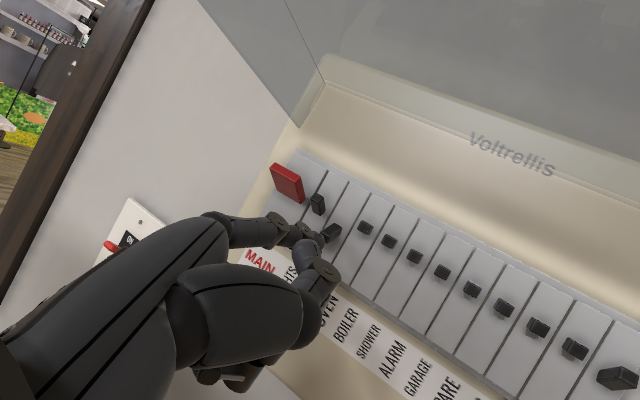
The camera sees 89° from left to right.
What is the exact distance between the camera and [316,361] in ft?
0.756

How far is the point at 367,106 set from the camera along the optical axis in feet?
0.805

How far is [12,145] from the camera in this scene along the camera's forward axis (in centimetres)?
396.6

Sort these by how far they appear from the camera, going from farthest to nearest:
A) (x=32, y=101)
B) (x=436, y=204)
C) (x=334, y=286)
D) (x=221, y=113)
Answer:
(x=32, y=101)
(x=221, y=113)
(x=436, y=204)
(x=334, y=286)

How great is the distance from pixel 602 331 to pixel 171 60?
1.648 ft

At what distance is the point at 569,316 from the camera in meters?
0.173

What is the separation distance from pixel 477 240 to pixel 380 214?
0.061 metres

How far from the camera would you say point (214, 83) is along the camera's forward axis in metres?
0.402

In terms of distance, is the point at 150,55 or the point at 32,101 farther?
the point at 32,101

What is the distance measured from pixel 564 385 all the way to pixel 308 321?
16.0 centimetres

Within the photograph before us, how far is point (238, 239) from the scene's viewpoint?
12.6 cm

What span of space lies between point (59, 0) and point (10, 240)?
17.538 feet

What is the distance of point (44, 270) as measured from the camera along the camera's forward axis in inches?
18.25

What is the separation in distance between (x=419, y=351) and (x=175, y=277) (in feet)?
0.588

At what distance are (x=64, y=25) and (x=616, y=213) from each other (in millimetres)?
6090

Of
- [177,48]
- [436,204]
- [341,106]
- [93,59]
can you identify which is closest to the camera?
[436,204]

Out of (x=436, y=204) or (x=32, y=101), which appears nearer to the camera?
(x=436, y=204)

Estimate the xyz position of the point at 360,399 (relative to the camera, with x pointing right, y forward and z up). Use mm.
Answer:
(27, 216, -132)

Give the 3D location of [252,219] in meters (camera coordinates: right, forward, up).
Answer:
(-0.029, 0.141, -0.008)

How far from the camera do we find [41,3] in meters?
3.954

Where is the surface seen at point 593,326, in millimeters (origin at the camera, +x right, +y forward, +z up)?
(141, 169, -65)

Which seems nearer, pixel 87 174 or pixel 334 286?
pixel 334 286

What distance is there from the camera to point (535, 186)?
0.198m
